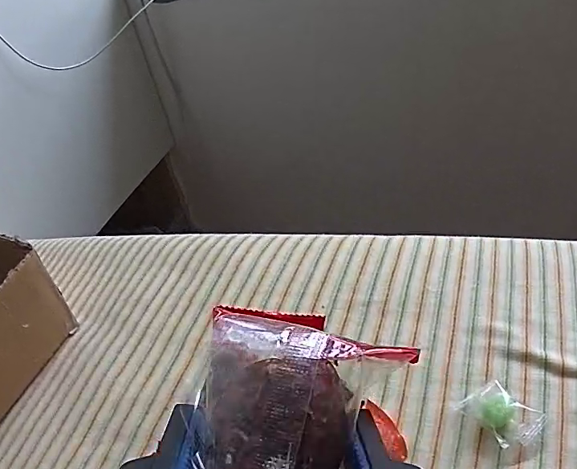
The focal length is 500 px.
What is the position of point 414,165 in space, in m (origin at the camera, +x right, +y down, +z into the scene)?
(0.189, -0.107, 0.726)

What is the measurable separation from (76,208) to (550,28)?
669mm

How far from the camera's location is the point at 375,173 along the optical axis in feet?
2.49

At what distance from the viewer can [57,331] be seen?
0.28 m

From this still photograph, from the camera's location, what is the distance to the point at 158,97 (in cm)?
78.8

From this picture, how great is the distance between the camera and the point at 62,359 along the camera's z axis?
274 millimetres

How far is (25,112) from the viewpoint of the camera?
52.7cm

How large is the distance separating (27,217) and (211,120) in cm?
35.3

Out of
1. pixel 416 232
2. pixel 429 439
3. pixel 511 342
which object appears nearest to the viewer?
pixel 429 439

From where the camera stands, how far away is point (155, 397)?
9.39 inches

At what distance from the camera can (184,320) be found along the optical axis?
27.9 centimetres

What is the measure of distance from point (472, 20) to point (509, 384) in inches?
20.58

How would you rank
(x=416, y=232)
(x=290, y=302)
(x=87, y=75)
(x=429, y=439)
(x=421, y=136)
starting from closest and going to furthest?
(x=429, y=439) < (x=290, y=302) < (x=87, y=75) < (x=421, y=136) < (x=416, y=232)

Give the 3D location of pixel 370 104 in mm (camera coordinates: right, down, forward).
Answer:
(118, -188, 691)

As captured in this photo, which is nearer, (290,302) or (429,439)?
(429,439)

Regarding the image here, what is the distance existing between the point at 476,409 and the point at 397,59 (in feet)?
1.79

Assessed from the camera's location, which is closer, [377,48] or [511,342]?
[511,342]

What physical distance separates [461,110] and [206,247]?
0.47 metres

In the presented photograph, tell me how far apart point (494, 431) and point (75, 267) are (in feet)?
1.00

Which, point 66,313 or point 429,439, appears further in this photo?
point 66,313

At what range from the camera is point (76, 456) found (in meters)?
0.21

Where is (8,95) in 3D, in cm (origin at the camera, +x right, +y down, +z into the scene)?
(-32.3, -17.2, 49.9)

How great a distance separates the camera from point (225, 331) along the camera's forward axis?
115mm
